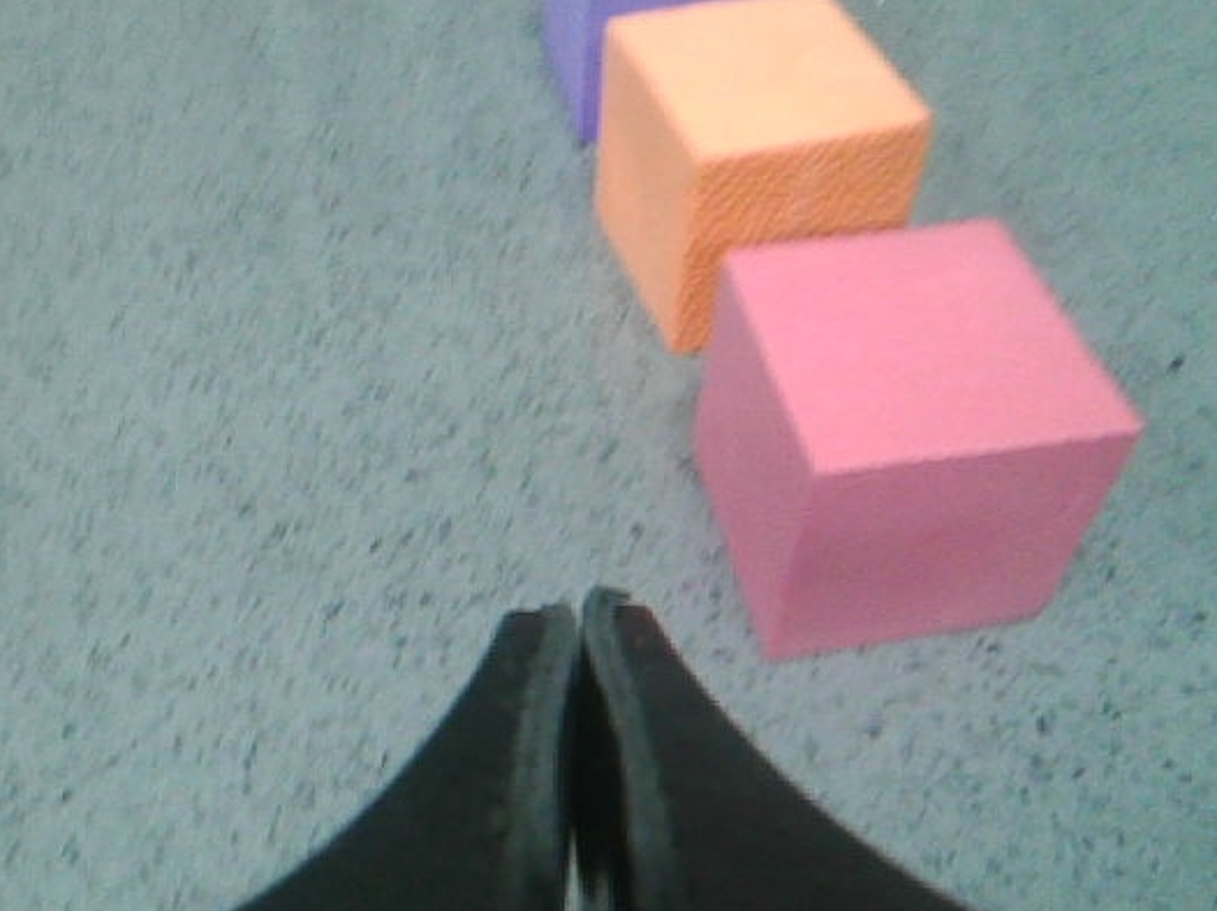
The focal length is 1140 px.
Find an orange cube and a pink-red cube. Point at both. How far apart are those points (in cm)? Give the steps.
Orange cube: at (760, 123), depth ≈ 25.9 cm
Pink-red cube: at (912, 431), depth ≈ 19.8 cm
Difference across the image ≈ 7.1 cm
Depth difference = 25.9 - 19.8 = 6.1 cm
Total distance = √(difference across the image² + depth difference²) = √(7.1² + 6.1²) = 9.4 cm
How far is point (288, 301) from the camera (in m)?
0.307
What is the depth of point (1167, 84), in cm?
38.9
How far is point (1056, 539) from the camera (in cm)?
22.1
